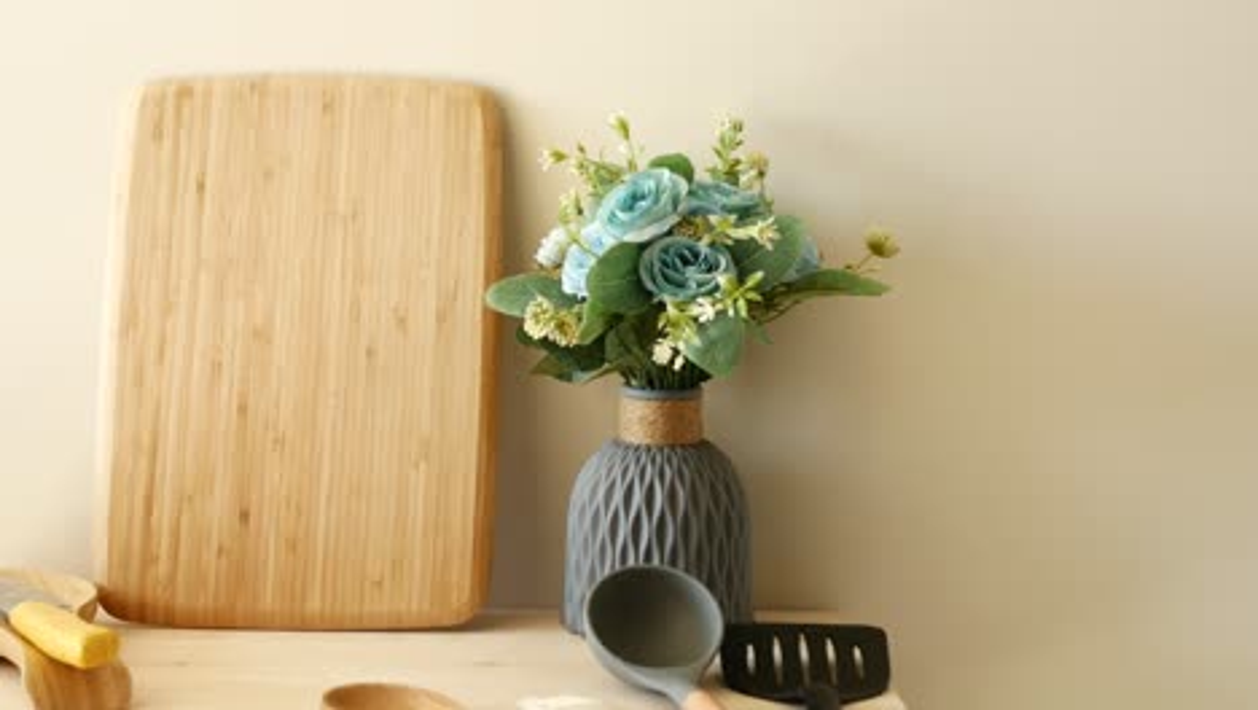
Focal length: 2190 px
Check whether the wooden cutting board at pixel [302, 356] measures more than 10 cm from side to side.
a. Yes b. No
a.
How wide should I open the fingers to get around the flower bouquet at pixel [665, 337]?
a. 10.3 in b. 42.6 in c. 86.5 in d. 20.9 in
a.
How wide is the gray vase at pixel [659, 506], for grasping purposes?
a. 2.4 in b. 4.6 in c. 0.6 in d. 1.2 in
b.
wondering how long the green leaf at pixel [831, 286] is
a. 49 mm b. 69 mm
b.
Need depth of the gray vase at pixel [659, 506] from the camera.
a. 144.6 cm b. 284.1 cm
a.
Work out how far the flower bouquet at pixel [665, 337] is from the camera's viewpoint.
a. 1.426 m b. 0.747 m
a.
